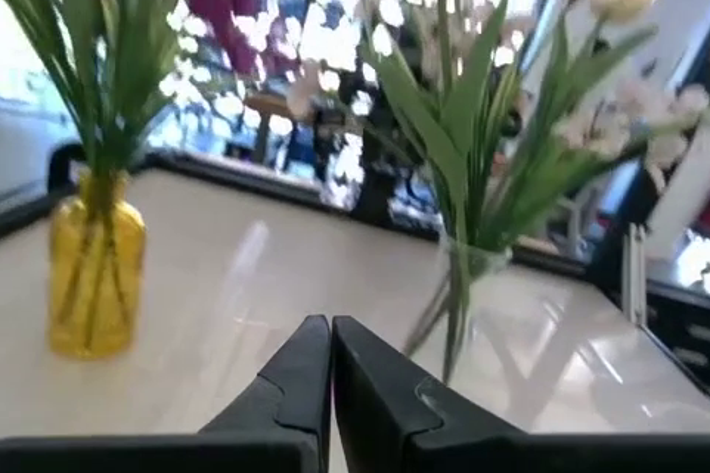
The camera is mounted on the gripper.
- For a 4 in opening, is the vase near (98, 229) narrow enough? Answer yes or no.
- Yes.
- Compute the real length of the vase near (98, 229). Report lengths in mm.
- About 131 mm.
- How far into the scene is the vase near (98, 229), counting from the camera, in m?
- Looks like 0.323 m.
